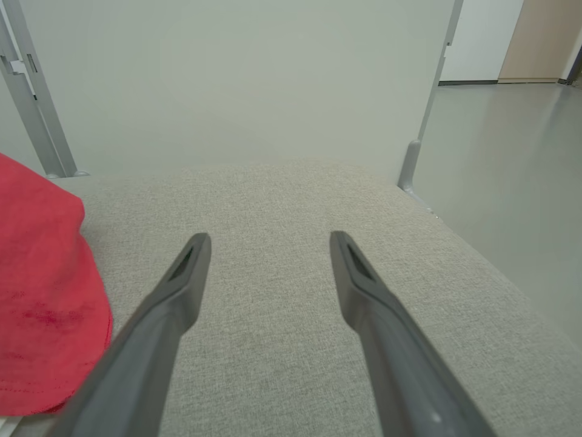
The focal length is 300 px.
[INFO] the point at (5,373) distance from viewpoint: 141 mm
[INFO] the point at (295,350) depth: 204 mm
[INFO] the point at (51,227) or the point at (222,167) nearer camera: The point at (51,227)
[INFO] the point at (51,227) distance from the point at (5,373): 104 mm
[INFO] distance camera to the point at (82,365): 169 mm
